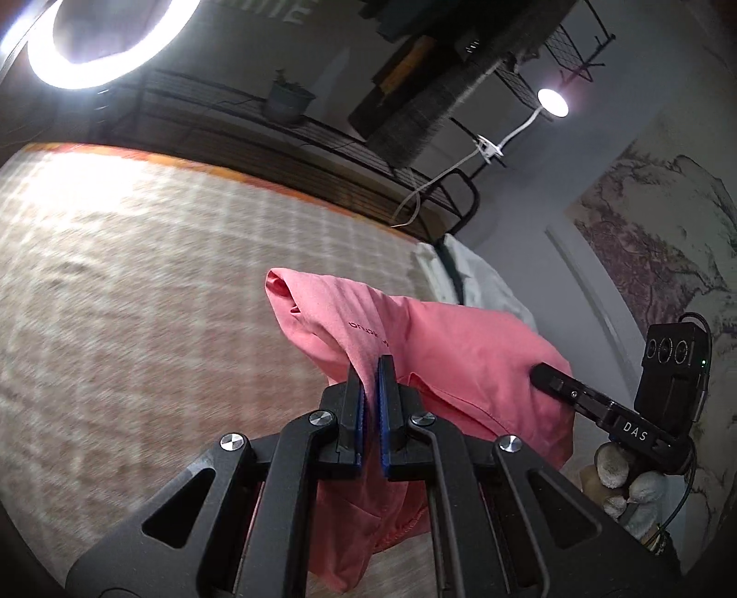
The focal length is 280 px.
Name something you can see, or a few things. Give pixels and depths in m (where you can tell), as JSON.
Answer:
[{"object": "pink shirt", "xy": [452, 359]}, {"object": "checked cloth", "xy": [138, 285], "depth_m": 0.193}]

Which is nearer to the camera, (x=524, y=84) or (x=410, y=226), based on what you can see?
(x=524, y=84)

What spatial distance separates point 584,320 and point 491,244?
67.0 centimetres

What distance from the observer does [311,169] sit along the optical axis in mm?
1123

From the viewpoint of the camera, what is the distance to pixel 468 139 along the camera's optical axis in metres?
1.354

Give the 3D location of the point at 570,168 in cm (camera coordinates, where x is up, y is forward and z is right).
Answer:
(61.8, 105.2, 99.9)

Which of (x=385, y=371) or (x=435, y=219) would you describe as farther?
(x=435, y=219)

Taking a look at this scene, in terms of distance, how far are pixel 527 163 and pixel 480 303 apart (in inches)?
53.86

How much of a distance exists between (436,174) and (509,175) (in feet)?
1.422

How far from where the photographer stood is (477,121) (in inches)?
49.44

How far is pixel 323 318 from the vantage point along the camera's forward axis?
127mm

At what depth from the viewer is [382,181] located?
1.371m

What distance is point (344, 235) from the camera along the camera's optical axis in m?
0.419

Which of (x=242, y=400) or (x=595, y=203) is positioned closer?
(x=242, y=400)

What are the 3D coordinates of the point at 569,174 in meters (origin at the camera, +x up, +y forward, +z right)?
(0.584, 1.056, 0.987)

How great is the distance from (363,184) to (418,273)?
38.08 inches

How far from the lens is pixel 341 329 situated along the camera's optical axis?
0.399 feet

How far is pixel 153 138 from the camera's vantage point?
689mm
